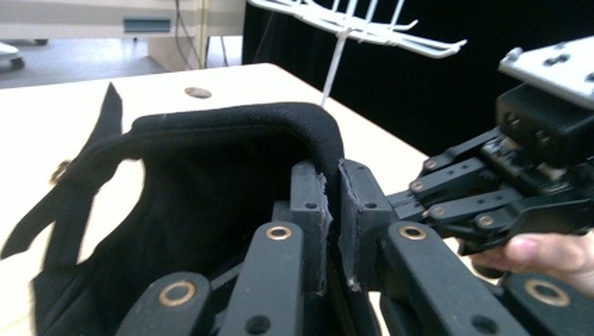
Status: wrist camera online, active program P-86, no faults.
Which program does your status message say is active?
The active program is P-86.
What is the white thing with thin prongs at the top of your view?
A white wire rack or stand
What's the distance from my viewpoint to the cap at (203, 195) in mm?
172 mm
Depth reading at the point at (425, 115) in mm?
1015 mm
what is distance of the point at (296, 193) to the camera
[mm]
88 mm
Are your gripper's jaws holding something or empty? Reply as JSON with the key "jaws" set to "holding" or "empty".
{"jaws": "holding"}
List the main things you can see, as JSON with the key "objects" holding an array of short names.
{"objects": ["black fabric item with a strap", "gripper fingers", "white wire rack", "pale tabletop", "person's fingers"]}
